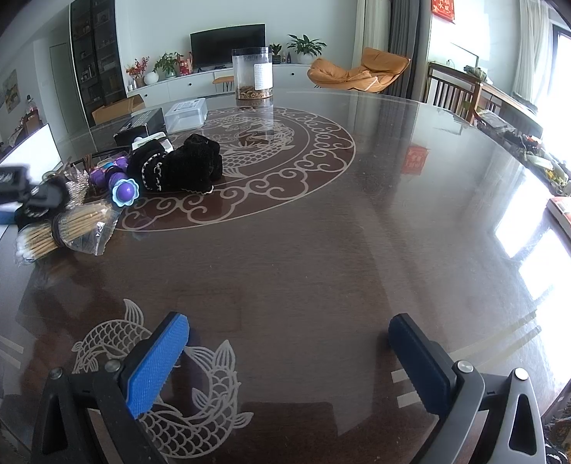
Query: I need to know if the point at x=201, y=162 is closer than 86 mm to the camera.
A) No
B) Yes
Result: A)
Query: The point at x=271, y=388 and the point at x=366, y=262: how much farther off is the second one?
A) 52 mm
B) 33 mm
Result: A)
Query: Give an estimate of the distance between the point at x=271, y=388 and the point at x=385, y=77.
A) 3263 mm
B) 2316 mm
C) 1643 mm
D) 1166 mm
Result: B)
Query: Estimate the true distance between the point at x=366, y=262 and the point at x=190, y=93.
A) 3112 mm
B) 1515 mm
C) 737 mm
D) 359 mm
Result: A)
